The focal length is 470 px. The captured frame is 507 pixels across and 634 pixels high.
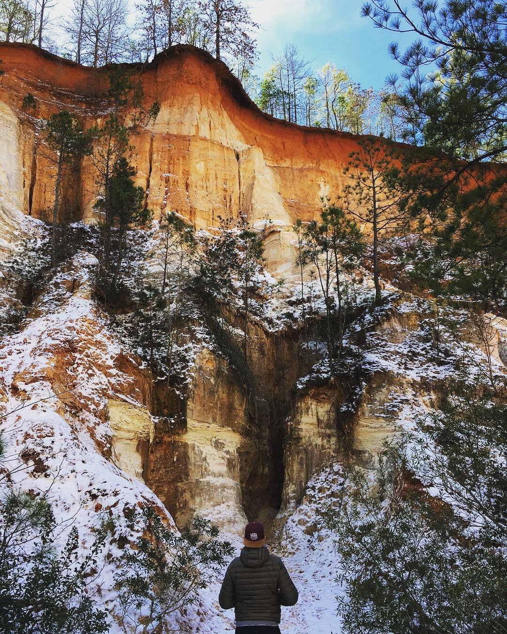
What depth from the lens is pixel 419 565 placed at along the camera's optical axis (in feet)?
23.2

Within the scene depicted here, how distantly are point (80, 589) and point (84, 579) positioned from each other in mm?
840

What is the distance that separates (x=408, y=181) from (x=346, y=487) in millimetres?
10656

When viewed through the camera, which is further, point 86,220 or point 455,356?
point 86,220

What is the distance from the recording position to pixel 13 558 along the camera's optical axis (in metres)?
5.18

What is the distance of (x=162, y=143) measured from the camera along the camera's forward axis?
1078 inches

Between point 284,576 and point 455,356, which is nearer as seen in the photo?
point 284,576

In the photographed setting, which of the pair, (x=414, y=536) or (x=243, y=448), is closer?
(x=414, y=536)

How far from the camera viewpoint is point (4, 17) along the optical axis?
107 ft

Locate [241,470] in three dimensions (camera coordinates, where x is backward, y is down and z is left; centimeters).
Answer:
(-1759, 571, 46)

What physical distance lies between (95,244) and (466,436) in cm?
1892

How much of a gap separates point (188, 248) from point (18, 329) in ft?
29.8

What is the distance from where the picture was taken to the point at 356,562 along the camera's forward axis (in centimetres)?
785

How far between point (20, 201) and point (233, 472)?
54.7 ft

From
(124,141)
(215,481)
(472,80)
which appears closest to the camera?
(472,80)

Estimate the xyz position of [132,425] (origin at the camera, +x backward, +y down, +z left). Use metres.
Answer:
(-14.50, 3.32, 3.71)

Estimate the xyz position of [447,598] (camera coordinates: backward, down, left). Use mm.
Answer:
(-6219, 3698, -2549)

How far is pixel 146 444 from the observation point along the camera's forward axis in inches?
591

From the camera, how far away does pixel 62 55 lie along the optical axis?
32938 mm

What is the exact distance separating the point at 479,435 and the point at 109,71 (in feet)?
98.2

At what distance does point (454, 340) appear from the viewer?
17.8 meters

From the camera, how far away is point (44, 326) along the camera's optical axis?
14070mm

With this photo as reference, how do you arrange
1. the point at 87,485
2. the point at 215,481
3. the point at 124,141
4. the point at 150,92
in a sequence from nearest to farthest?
the point at 87,485 → the point at 215,481 → the point at 124,141 → the point at 150,92
